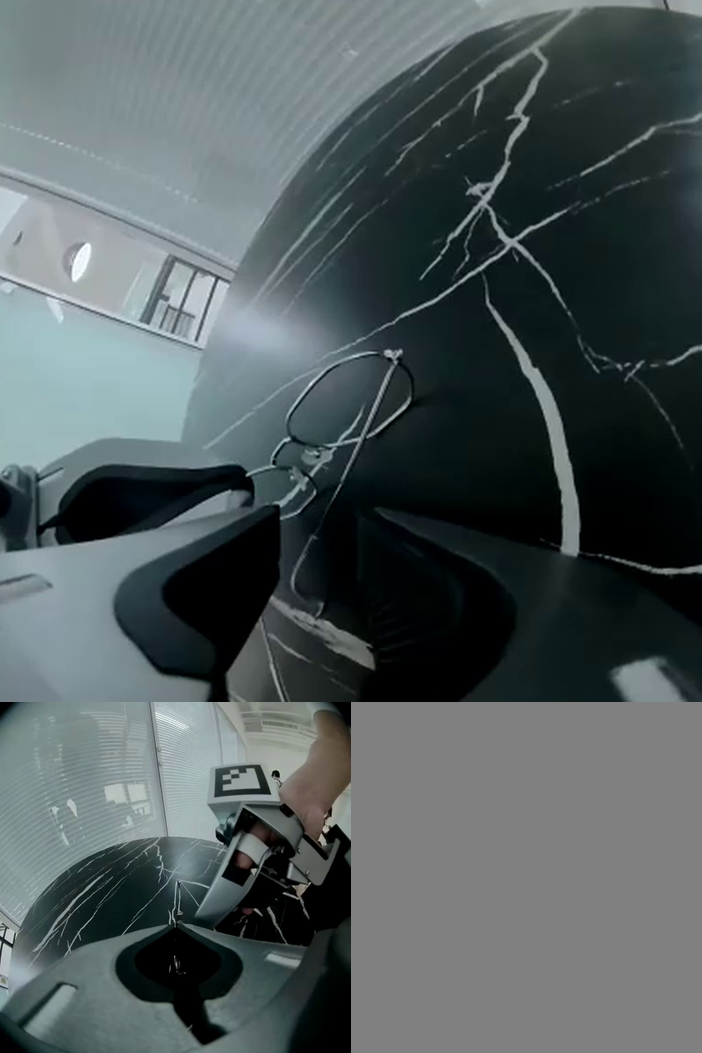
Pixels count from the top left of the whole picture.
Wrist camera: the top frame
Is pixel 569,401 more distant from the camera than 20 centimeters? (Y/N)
N.
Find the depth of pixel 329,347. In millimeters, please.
181 millimeters or so.
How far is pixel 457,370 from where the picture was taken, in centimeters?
Its depth is about 10.8 centimeters.
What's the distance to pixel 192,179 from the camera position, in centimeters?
About 50.9 centimeters.
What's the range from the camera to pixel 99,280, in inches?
Around 59.7 inches.
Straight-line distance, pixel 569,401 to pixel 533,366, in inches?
Around 0.7 inches.
